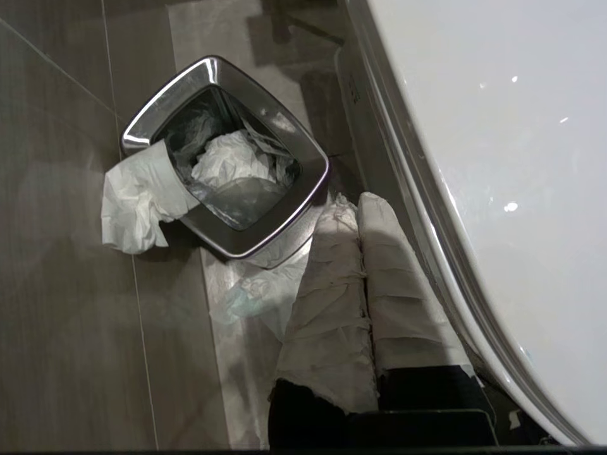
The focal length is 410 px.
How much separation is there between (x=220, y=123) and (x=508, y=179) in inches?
17.74

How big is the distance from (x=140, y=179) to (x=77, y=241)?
4.30 inches

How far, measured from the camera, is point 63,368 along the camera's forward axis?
0.335m

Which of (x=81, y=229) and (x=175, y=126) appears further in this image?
(x=175, y=126)

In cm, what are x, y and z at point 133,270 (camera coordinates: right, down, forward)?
(-20.5, 5.2, 49.6)

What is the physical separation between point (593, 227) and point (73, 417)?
434mm

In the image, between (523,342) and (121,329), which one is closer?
(523,342)

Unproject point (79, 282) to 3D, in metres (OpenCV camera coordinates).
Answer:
(-0.207, 0.051, 0.381)

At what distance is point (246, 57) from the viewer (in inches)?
33.68

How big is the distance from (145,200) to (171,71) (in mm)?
439

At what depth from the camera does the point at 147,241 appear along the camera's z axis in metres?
0.485

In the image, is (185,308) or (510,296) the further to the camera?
(185,308)

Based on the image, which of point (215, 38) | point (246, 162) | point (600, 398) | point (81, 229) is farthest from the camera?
point (215, 38)

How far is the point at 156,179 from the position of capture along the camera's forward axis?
0.467 metres

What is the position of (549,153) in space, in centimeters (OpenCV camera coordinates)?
(18.8, -5.7, 30.7)

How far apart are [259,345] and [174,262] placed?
9.00 inches

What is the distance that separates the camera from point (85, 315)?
38.0cm

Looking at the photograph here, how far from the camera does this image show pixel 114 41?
0.564 meters

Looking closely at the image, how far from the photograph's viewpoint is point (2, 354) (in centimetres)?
27.5

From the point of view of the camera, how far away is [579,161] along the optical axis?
305 mm

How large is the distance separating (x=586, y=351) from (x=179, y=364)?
490 millimetres

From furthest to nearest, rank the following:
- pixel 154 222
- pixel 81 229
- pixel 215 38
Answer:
pixel 215 38 > pixel 154 222 > pixel 81 229

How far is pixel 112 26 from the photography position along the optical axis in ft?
1.860
